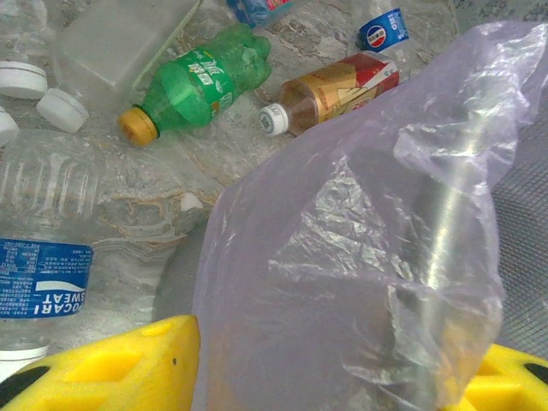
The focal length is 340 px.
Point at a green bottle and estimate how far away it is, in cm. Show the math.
Location: (194, 86)
Edges: (179, 58), (213, 117)
Size in the image = √((213 − 179)² + (117 − 58)²) = 68 px
Real size ≈ 5.5 cm
Depth = focal length × real size ÷ size in the image = 340 × 5.5 ÷ 68 = 27.5 cm
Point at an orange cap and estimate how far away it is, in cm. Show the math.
Location: (135, 124)
Edges: (127, 110), (148, 143)
Size in the image = √((148 − 127)² + (143 − 110)²) = 39 px
Real size ≈ 3.0 cm
Depth = focal length × real size ÷ size in the image = 340 × 3.0 ÷ 39 = 26.2 cm
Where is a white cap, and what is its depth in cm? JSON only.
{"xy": [57, 106], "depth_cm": 24.0}
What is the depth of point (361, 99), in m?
0.374
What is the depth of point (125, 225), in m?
0.291
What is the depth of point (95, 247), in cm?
27.7
